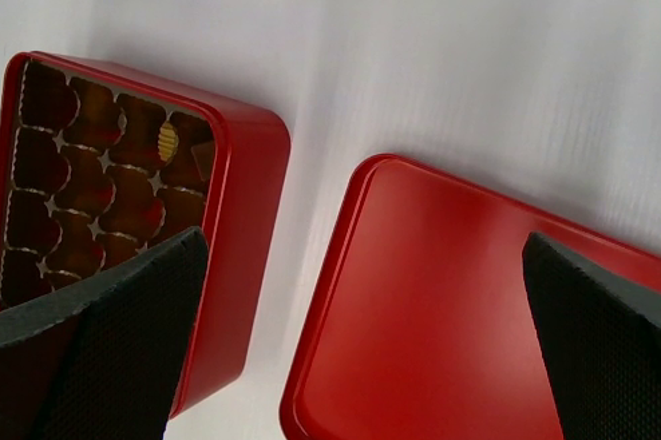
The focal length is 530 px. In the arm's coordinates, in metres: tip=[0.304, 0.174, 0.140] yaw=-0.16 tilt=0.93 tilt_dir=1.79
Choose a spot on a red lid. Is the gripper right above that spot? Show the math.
Red lid: at (419, 396)
Spot straight below the gripper: (477, 209)
Offset right in the image ≈ -0.031 m
Offset up in the image ≈ -0.103 m
Image right, in the arm's axes = (cos(yaw), sin(yaw)) = (cos(-0.16), sin(-0.16)) = (0.987, -0.159)
Image up, in the arm's axes = (-sin(yaw), cos(yaw)) = (0.159, 0.987)
Move = offset right · image right + offset up · image up = -0.031 · (0.987, -0.159) + (-0.103) · (0.159, 0.987) = (-0.047, -0.097) m
New position = tip + move = (0.304, 0.174) + (-0.047, -0.097) = (0.257, 0.077) m
Distance to move = √((-0.047)² + (-0.097)²) = 0.108 m
Lined up (within 0.02 m)? 0.108 ≥ 0.02, so no
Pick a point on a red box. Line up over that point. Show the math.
Red box: at (63, 102)
Spot straight below the gripper: (477, 209)
Offset right in the image ≈ -0.253 m
Offset up in the image ≈ 0.059 m
Image right, in the arm's axes = (cos(yaw), sin(yaw)) = (cos(-0.16), sin(-0.16)) = (0.987, -0.159)
Image up, in the arm's axes = (-sin(yaw), cos(yaw)) = (0.159, 0.987)
Move = offset right · image right + offset up · image up = -0.253 · (0.987, -0.159) + 0.059 · (0.159, 0.987) = (-0.240, 0.098) m
New position = tip + move = (0.304, 0.174) + (-0.240, 0.098) = (0.064, 0.272) m
Distance to move = √((-0.240)² + 0.098²) = 0.259 m
Lined up already (within 0.02 m)? 0.259 ≥ 0.02, so no
